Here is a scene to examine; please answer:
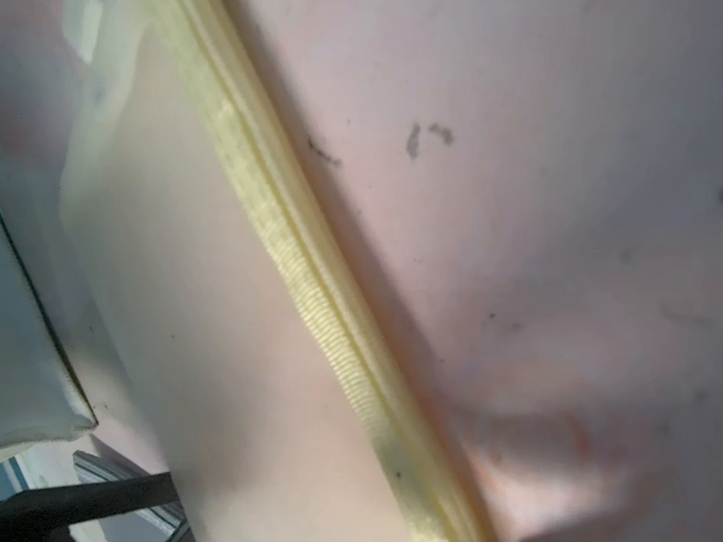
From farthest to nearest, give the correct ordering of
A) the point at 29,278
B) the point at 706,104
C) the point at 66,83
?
1. the point at 29,278
2. the point at 66,83
3. the point at 706,104

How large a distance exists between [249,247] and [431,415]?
0.188 ft

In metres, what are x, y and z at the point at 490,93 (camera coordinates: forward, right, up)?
(0.067, 0.019, 0.024)

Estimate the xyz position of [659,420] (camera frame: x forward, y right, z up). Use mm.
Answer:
(61, 44, -21)

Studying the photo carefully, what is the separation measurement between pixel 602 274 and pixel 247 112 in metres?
0.072

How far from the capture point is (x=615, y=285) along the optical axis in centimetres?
6.1

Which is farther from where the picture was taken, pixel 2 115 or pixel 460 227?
pixel 2 115

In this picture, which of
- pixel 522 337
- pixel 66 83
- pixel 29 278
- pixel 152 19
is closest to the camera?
pixel 522 337

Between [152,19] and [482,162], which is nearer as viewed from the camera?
[482,162]

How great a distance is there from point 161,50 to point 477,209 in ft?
0.280

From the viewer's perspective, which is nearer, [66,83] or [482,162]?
[482,162]

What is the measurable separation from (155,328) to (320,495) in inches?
3.29

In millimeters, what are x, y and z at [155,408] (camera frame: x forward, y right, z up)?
(193, -86, -55)

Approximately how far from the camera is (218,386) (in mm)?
145

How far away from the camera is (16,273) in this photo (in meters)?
0.258

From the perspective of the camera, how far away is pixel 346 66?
3.22 inches

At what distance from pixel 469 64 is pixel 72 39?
0.424ft

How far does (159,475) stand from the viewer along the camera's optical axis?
20.5 centimetres

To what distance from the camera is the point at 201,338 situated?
14.2 cm

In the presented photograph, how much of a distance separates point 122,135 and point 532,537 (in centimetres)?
14.4

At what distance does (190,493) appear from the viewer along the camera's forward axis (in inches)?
7.70

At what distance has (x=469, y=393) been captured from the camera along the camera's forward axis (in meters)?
0.082

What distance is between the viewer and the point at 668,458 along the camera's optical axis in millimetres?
61
